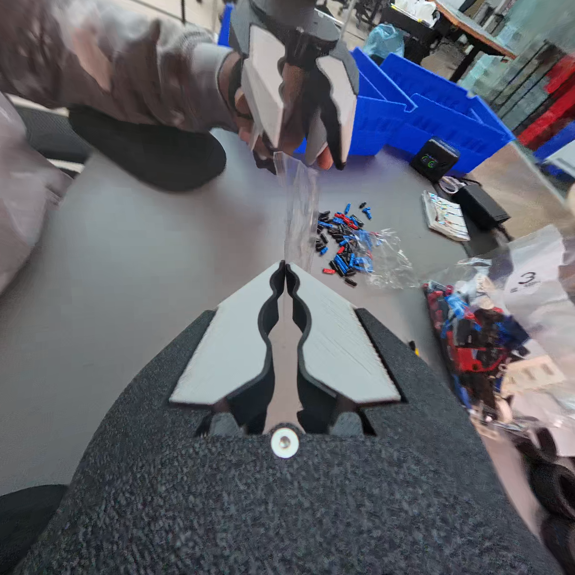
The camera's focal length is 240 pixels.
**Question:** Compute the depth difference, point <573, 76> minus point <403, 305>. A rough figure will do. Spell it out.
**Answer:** two hundred ninety-five centimetres

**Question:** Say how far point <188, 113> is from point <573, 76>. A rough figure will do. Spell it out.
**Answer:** five hundred sixty-six centimetres

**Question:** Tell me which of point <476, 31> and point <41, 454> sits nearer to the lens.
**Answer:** point <41, 454>

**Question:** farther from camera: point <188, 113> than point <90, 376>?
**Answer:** yep

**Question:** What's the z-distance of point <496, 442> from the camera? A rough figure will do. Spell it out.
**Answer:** twenty-six centimetres

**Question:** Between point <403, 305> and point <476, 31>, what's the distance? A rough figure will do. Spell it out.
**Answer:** three hundred thirty-seven centimetres

